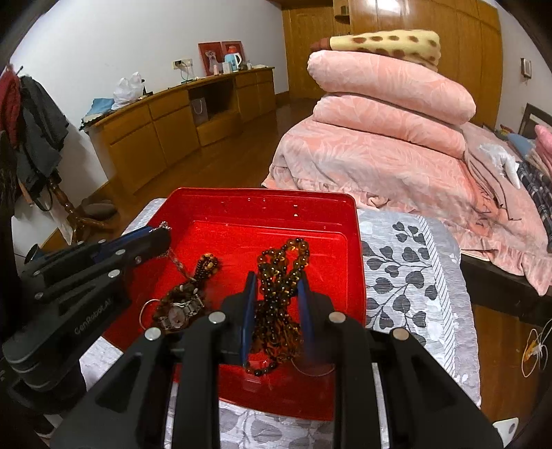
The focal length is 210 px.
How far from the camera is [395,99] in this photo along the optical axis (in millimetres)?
550

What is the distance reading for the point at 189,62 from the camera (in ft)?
5.189

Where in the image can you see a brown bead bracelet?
(205, 264)

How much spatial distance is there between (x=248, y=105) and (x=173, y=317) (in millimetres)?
2322

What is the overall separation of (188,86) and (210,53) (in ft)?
3.103

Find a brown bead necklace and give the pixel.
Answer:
[279,276]

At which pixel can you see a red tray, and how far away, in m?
(262, 197), 0.269 m

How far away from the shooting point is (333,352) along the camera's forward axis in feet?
0.205

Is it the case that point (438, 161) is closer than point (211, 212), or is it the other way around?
point (211, 212)

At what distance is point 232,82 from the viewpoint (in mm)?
1718

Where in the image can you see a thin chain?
(175, 260)

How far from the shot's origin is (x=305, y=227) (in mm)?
289

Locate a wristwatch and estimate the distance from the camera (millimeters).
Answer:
(179,312), 196 millimeters

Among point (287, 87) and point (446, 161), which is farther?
point (287, 87)

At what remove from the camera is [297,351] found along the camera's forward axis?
100 millimetres

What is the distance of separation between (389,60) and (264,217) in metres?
0.720

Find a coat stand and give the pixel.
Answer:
[73,209]

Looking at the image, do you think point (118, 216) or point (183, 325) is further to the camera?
point (118, 216)

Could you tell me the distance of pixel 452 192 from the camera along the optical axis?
1.504 ft

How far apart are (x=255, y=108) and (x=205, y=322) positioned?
251.6 cm

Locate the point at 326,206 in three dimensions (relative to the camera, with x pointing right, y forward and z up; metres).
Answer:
(0.061, 0.257, 0.024)

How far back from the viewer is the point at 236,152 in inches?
64.31

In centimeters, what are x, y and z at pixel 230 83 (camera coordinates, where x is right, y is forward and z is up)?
(-46.0, 173.2, 142.0)
